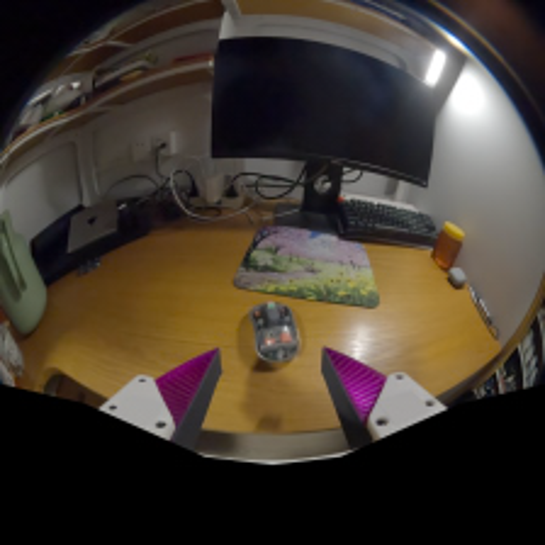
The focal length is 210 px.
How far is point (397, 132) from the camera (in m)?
0.353
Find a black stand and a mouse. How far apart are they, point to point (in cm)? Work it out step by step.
Black stand: pixel (317, 210), depth ≈ 59.0 cm
Mouse: pixel (276, 339), depth ≈ 26.0 cm
Gap across the image ≈ 29.0 cm
Depth gap = 59.0 - 26.0 = 33.0 cm
Distance = sqrt(gap across the image^2 + depth gap^2) = sqrt(29.0^2 + 33.0^2) = 43.9 cm
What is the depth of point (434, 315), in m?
0.325
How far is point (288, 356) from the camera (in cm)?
25.2
